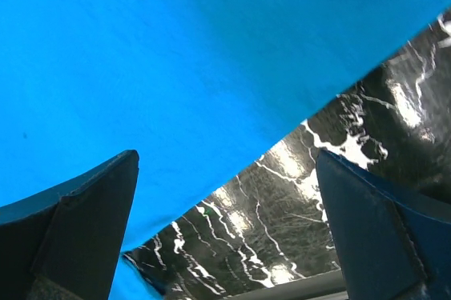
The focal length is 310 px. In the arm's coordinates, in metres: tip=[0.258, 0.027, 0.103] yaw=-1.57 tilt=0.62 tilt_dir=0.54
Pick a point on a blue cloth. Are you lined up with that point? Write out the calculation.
Blue cloth: at (181, 42)
Going straight down, the gripper lands at: (270, 104)
Error right in the image ≈ -0.068 m
Error up in the image ≈ 0.043 m
Image right, in the arm's axes = (cos(yaw), sin(yaw)) = (cos(-1.57), sin(-1.57)) = (0.001, -1.000)
Image up, in the arm's axes = (-sin(yaw), cos(yaw)) = (1.000, 0.001)
Move = error right × image right + error up × image up = -0.068 × (0.001, -1.000) + 0.043 × (1.000, 0.001) = (0.043, 0.068) m
Target = tip + move = (0.258, 0.027) + (0.043, 0.068) = (0.301, 0.095) m
Distance to move = √(0.043² + 0.068²) = 0.080 m
Lined up (within 0.02 m)? 0.080 ≥ 0.02, so no
